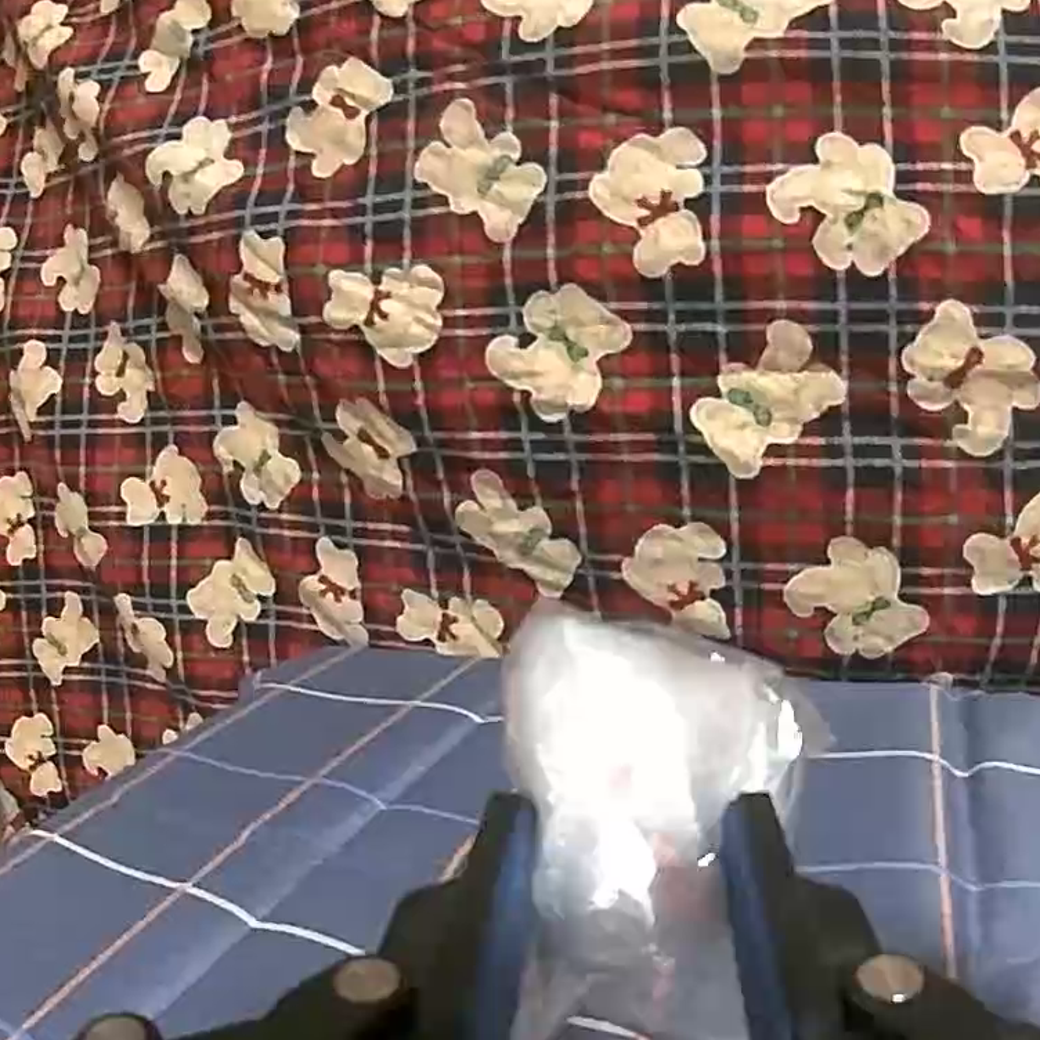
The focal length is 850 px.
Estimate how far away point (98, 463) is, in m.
0.55
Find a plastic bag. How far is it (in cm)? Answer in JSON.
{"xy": [634, 730], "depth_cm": 12.2}
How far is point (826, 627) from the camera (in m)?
0.45
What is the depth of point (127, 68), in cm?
42.4
